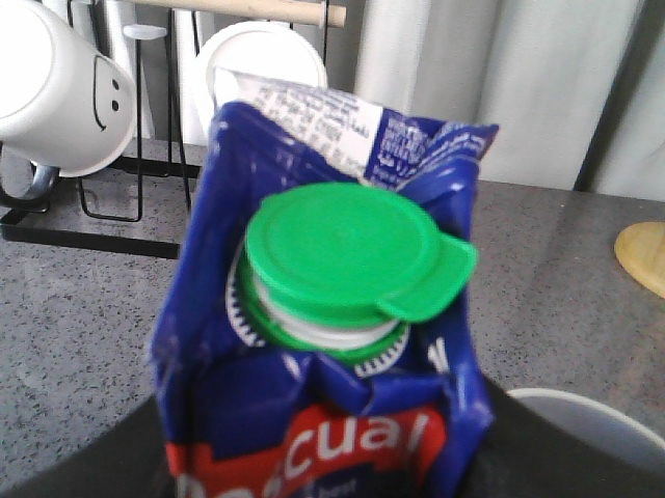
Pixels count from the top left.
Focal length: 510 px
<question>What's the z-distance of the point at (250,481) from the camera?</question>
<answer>7.1 centimeters</answer>
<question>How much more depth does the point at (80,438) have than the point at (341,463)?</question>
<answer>18.7 centimeters</answer>
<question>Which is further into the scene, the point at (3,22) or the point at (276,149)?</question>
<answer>the point at (3,22)</answer>
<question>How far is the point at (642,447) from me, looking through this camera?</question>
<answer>17.2 centimeters</answer>
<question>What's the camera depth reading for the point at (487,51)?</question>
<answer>48.5 centimeters</answer>
